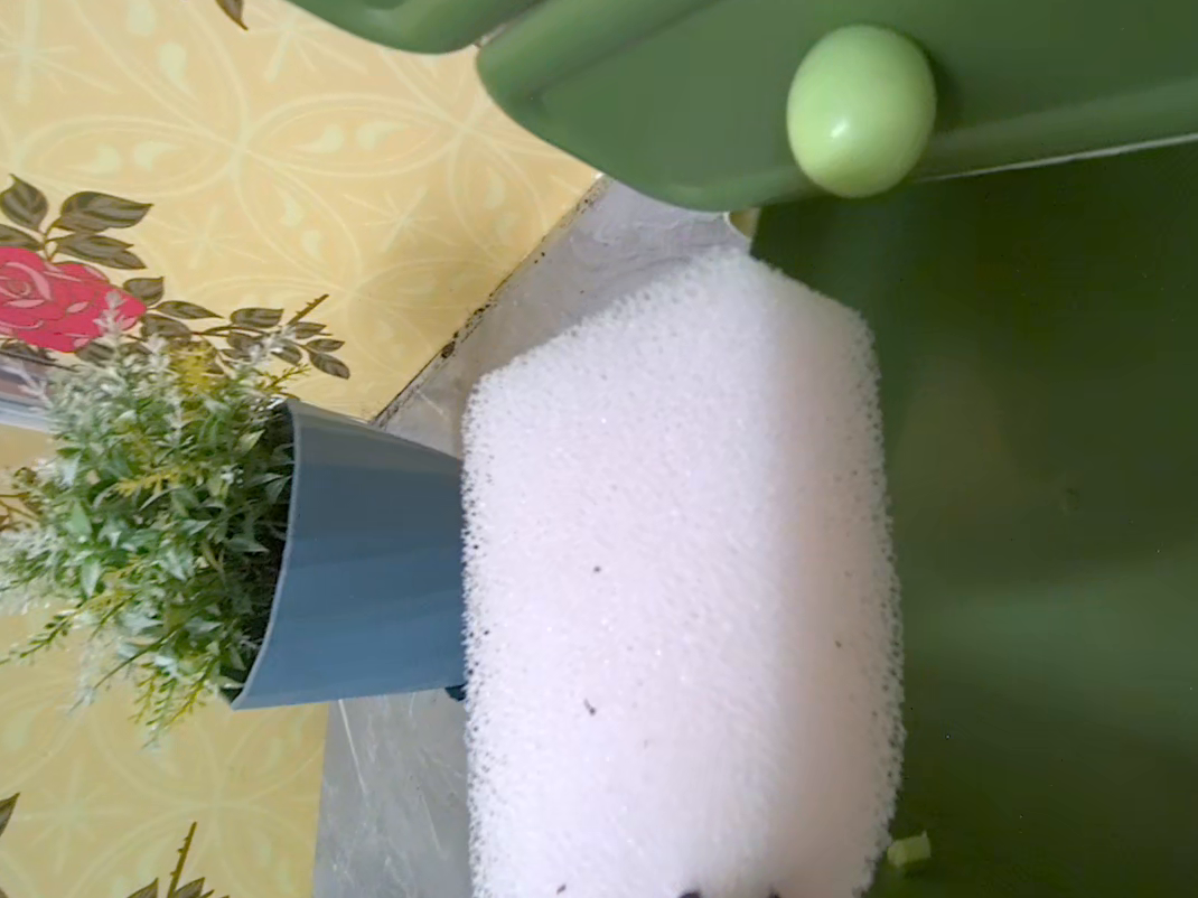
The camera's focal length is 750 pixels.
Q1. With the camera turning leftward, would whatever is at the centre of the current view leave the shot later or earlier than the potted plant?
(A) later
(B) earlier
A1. B

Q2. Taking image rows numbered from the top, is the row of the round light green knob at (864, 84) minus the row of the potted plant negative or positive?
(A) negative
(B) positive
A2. A

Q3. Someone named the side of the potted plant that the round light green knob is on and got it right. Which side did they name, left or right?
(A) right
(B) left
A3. A

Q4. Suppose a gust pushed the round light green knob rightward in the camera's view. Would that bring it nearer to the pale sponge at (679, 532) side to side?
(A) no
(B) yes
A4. A

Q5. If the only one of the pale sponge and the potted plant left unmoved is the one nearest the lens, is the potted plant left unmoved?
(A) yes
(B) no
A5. B

